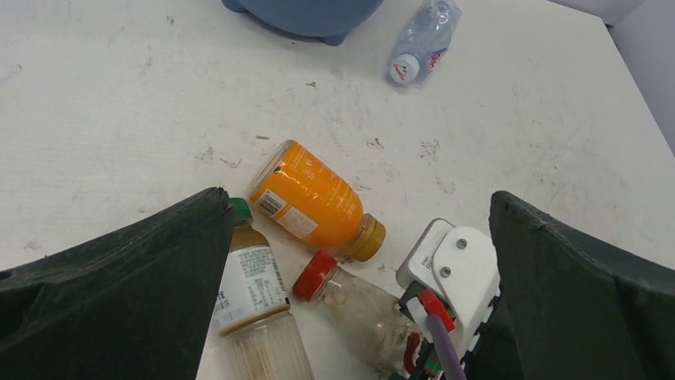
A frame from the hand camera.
Estimate the left/right move needed to align the gripper with the red cap @ column 311, row 279. Give it in millimetres. No need to be exact. Answer: Estimate: 44 mm to the left.
distance left right from fingers to the white cap @ column 403, row 69 in millimetres? No need to be exact. Answer: Something like 36 mm to the right.
How far is the white cap @ column 403, row 69 beyond where the jaws currently end, along the gripper axis in millimetres? No need to be exact. Answer: Something like 310 mm.
How far across, left or right, is the orange bottle from the jaws in millimetres? No need to be exact. Answer: 54 mm to the left or so.
how much further forward from the jaw tips to the red cap @ column 311, row 279
Give it in millimetres. No need to be exact. Answer: 54 mm or so.
